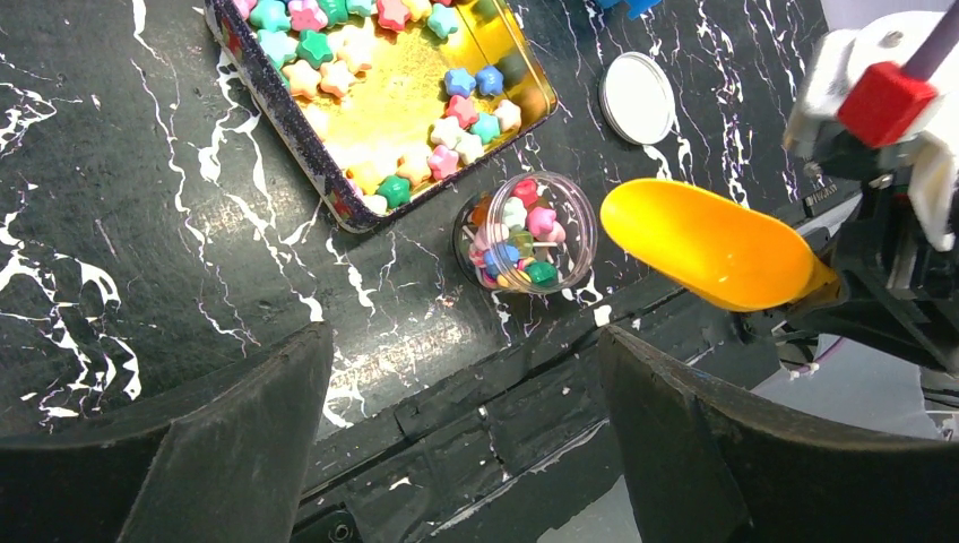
Query: In this image, how far are the gripper's fingertips from the lid at (637, 101) (centimetres)?
Result: about 38.7 centimeters
Query: How far do the arm's fingertips sit from the yellow scoop (centimetres)?
Result: about 22.9 centimeters
